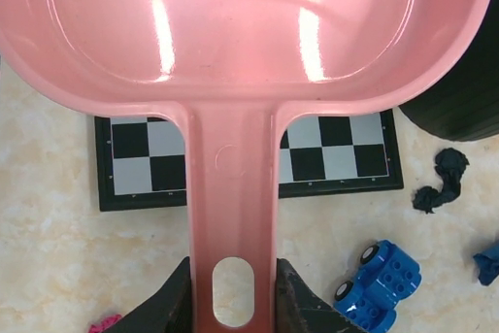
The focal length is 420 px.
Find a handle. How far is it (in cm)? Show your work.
Location: (231, 140)
Opposite edges: (190, 242), (273, 238)
Size in the image = sqrt((273 - 190)**2 + (242 - 238)**2) = 83 px
Actual size ~ 2.5 cm
Depth = focal length * actual size / size in the image = 420 * 2.5 / 83 = 12.7 cm
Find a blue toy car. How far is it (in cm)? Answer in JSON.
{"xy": [385, 283], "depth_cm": 41.4}
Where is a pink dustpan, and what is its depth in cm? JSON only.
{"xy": [228, 57], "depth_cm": 13.4}
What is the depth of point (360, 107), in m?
0.113
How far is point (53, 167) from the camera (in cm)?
42.4
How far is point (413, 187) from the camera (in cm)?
47.5
